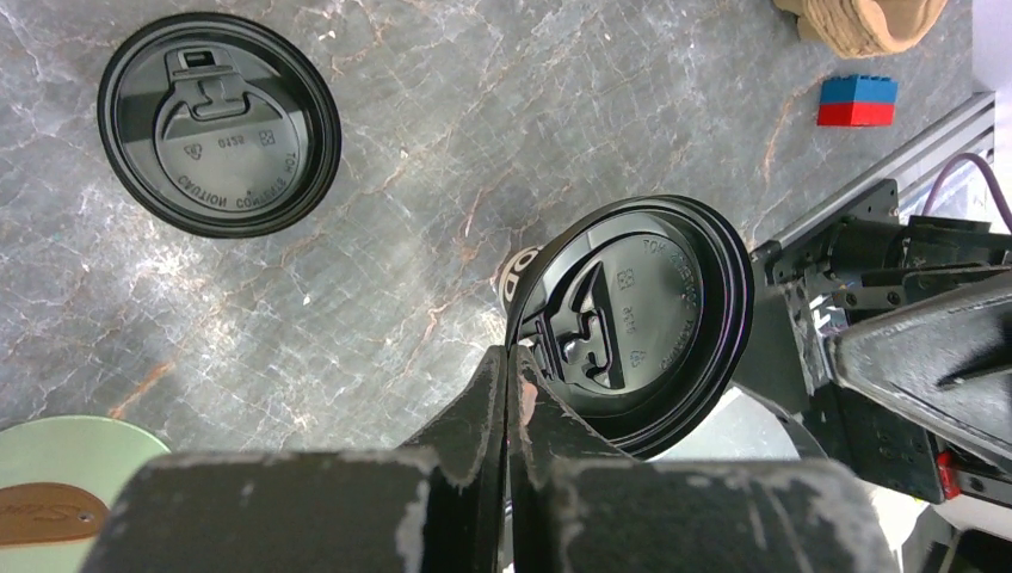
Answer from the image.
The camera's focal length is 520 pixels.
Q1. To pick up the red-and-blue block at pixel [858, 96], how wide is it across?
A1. My estimate is 4.3 cm.

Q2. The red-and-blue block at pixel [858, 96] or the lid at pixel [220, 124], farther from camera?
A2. It would be the red-and-blue block.

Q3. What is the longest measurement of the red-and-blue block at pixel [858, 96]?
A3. 7.1 cm or so.

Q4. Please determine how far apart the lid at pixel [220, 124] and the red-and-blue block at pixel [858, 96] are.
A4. Around 50.0 cm.

